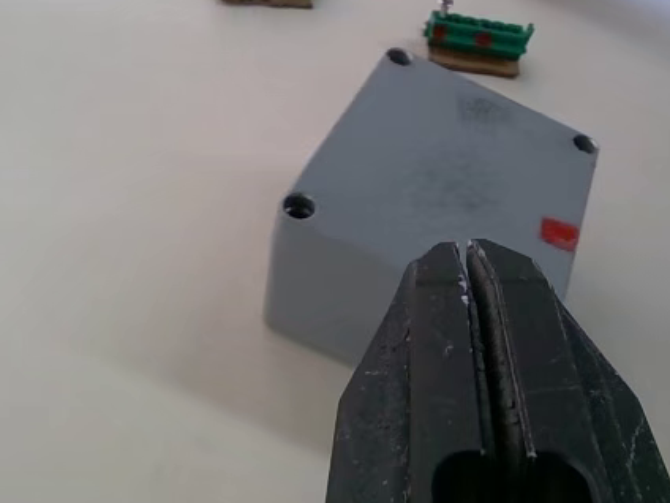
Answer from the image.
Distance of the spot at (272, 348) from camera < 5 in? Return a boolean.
False
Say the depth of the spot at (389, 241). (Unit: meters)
0.154 m.
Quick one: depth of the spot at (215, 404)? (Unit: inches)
7.0 in.
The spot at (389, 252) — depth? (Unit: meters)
0.153 m.
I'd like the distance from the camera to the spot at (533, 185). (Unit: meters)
0.173 m.
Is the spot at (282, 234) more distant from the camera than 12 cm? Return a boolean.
True
